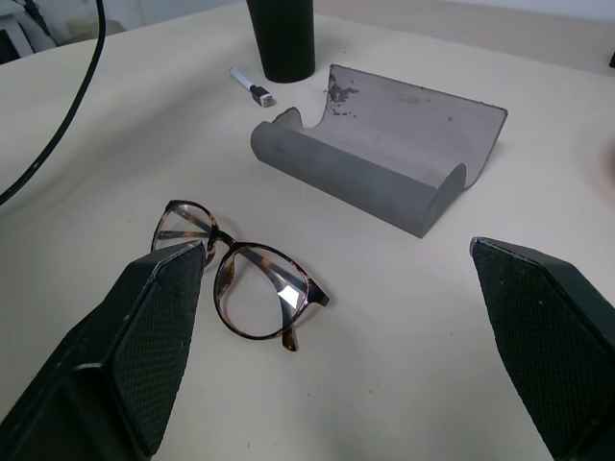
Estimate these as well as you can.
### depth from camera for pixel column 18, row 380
18.3 cm

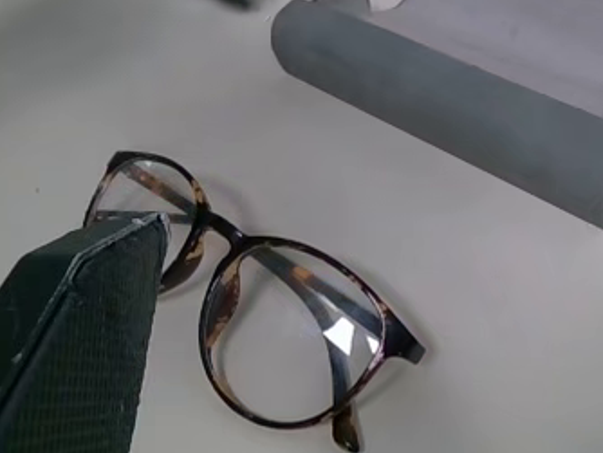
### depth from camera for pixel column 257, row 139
27.8 cm

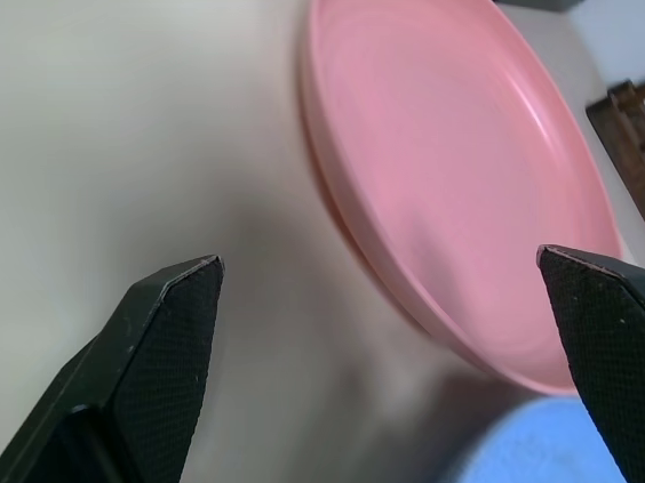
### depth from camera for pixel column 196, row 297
8.4 cm

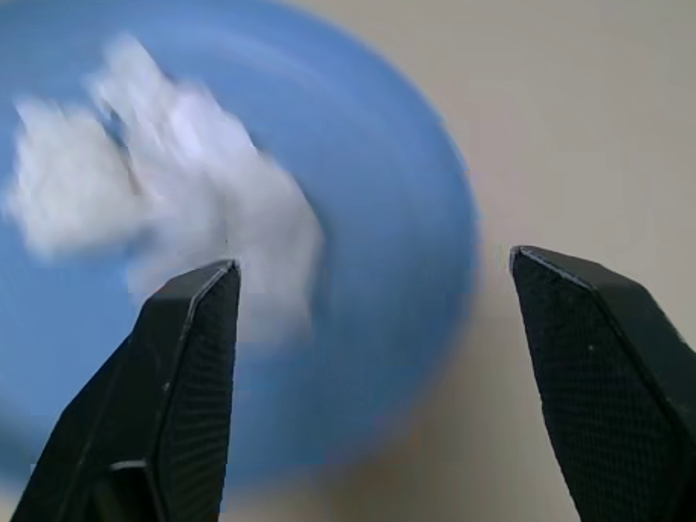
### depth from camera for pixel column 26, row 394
15.5 cm

